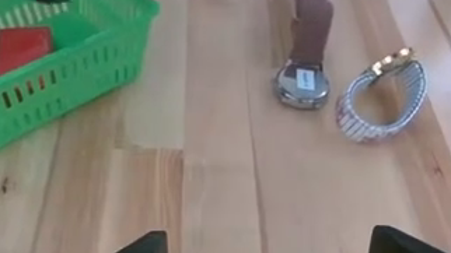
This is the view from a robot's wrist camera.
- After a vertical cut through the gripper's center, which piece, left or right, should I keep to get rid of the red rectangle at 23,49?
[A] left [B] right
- [B] right
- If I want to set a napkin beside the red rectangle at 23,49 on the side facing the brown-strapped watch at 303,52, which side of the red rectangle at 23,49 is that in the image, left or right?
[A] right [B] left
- [A] right
